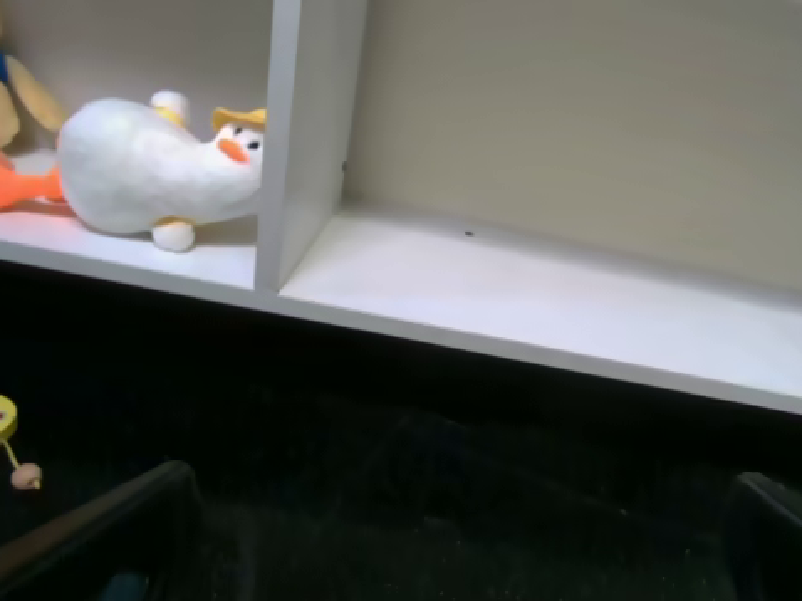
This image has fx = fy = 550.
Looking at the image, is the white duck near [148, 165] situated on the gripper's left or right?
Easy: left.
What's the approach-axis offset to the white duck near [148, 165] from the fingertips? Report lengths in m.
Approx. 0.210 m.
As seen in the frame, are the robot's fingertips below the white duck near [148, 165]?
Yes.
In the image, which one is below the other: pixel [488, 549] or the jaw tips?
Pixel [488, 549] appears below the jaw tips in the image.
